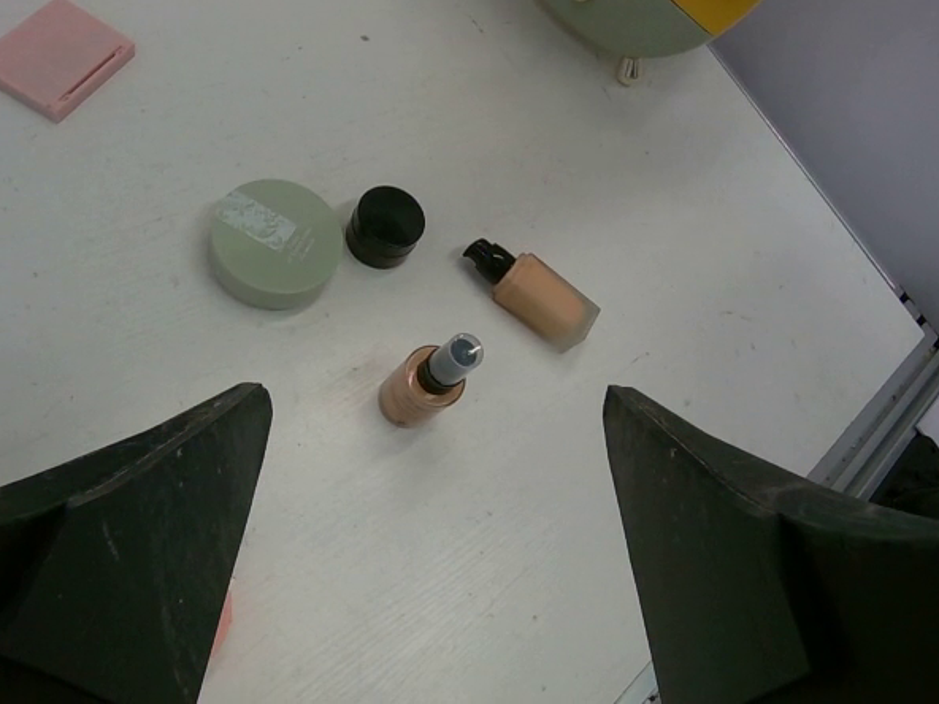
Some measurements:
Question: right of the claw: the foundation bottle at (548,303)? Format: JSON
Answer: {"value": true}

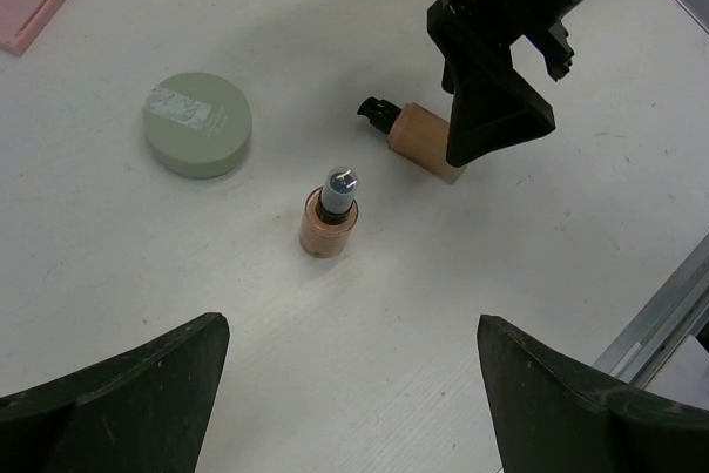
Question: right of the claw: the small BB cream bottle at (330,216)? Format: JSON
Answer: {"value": false}

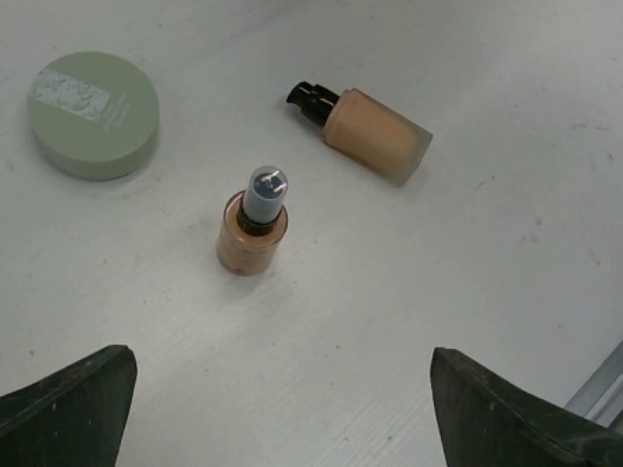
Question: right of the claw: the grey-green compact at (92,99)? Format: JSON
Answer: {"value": false}

